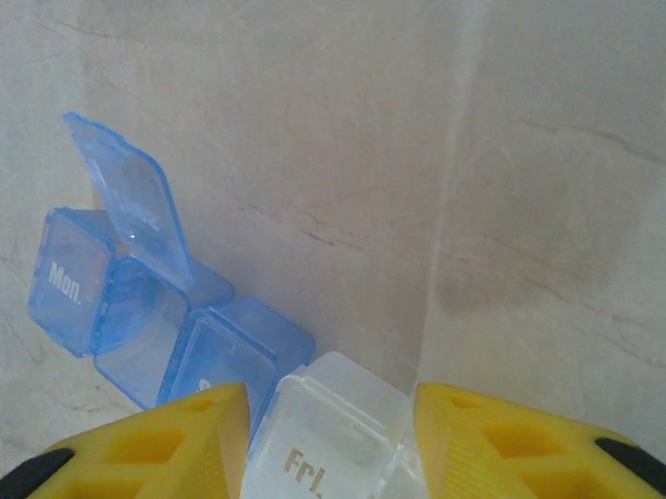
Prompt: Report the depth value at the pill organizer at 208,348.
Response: approx. 4.0 inches

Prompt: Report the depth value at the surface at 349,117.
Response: approx. 4.0 inches

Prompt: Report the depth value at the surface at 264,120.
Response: approx. 4.4 inches

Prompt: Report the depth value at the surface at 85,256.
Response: approx. 4.5 inches

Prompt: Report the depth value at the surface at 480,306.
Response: approx. 3.7 inches

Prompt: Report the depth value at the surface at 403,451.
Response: approx. 4.1 inches

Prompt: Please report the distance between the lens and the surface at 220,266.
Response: approx. 4.8 inches

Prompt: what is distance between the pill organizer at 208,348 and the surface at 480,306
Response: approx. 2.6 inches

